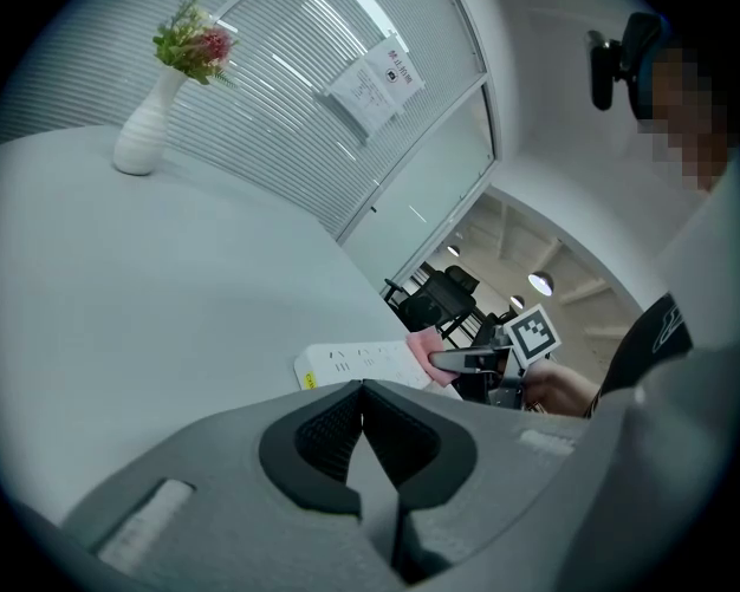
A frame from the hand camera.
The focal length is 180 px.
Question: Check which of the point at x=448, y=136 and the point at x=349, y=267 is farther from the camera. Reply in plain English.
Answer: My answer is the point at x=448, y=136.

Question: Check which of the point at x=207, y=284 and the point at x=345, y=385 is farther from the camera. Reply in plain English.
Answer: My answer is the point at x=207, y=284.

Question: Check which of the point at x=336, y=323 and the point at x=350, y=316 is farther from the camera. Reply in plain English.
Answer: My answer is the point at x=350, y=316.

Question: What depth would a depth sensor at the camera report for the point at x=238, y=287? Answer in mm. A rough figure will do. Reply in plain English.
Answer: That's 186mm.

